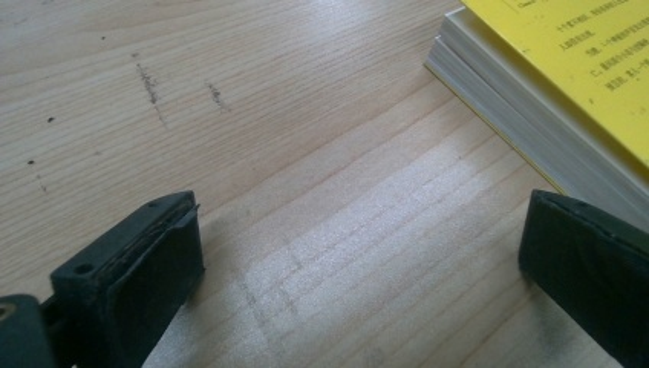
what depth is the point at (146, 210) at
Use a full sentence. Answer: Judging by eye, the point at (146, 210) is 7.3 cm from the camera.
What's the camera depth reading for the point at (625, 256)? Use a full sentence. Answer: The point at (625, 256) is at a depth of 6.0 cm.
Camera-to-point at (553, 16) range? Use a full sentence. Answer: The point at (553, 16) has a depth from the camera of 10.4 cm.
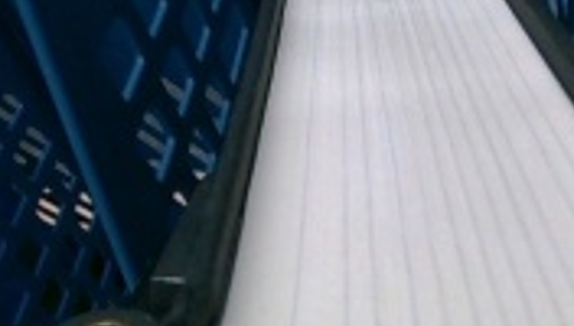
what depth is the point at (197, 37) at
Use a full sentence. Answer: Judging by eye, the point at (197, 37) is 16.4 cm from the camera.
What's the camera depth reading for the point at (128, 17)? Use a full sentence. Answer: The point at (128, 17) is at a depth of 13.2 cm.
Camera-to-point at (102, 197) range? Use a full sentence. Answer: The point at (102, 197) has a depth from the camera of 11.9 cm.
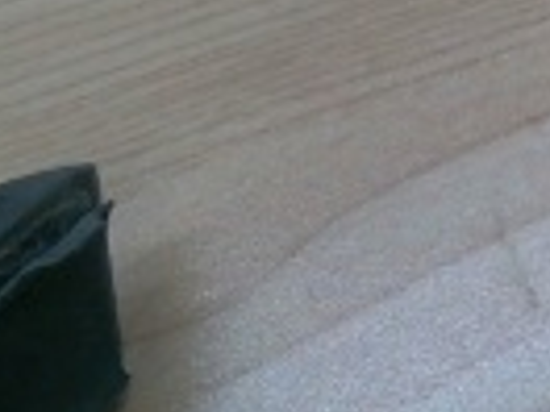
what depth is the point at (456, 210) at
Use a full sentence. Answer: Judging by eye, the point at (456, 210) is 10.3 cm from the camera.
What's the camera depth reading for the point at (527, 255)? Use a full sentence. Answer: The point at (527, 255) is at a depth of 9.9 cm.
Camera-to-point at (239, 255) range? Use a full sentence. Answer: The point at (239, 255) has a depth from the camera of 10.6 cm.
